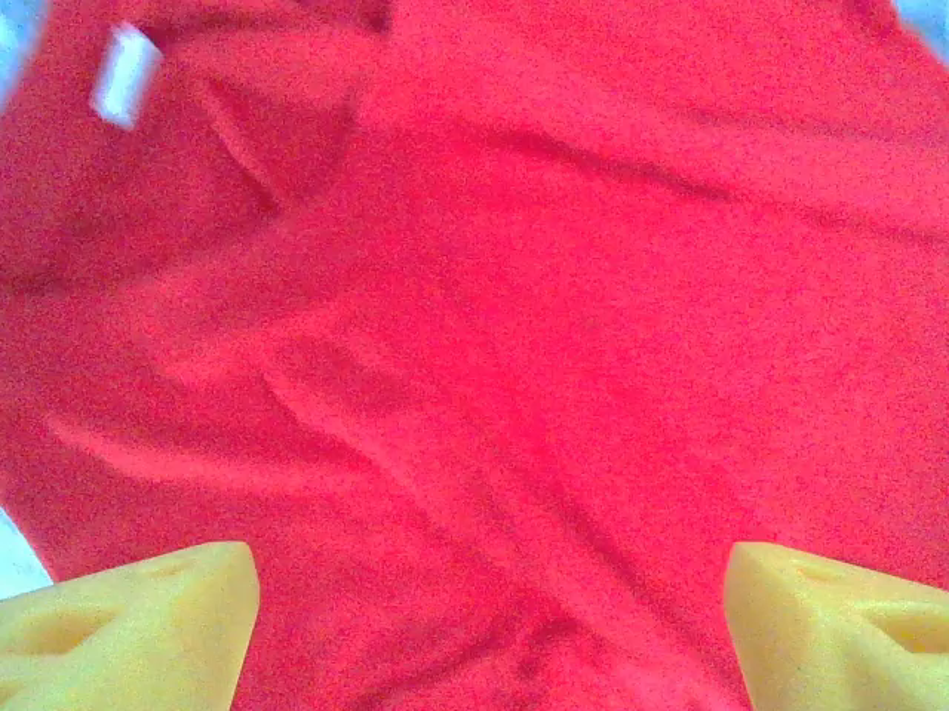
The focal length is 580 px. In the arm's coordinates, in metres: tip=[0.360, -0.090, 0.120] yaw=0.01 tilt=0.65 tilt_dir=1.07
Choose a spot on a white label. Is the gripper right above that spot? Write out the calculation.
White label: at (126, 71)
Where the gripper would land: (379, 496)
Error right in the image ≈ -0.080 m
Error up in the image ≈ 0.131 m
Image right, in the arm's axes = (cos(yaw), sin(yaw)) = (cos(0.01), sin(0.01)) = (1.000, 0.010)
Image up, in the arm's axes = (-sin(yaw), cos(yaw)) = (-0.010, 1.000)
Move = error right * image right + error up * image up = -0.080 * (1.000, 0.010) + 0.131 * (-0.010, 1.000) = (-0.081, 0.130) m
New position = tip + move = (0.360, -0.090) + (-0.081, 0.130) = (0.279, 0.040) m
Distance to move = sqrt((-0.081)^2 + 0.130^2) = 0.153 m
Lined up (within 0.02 m)? 0.153 >= 0.02, so no
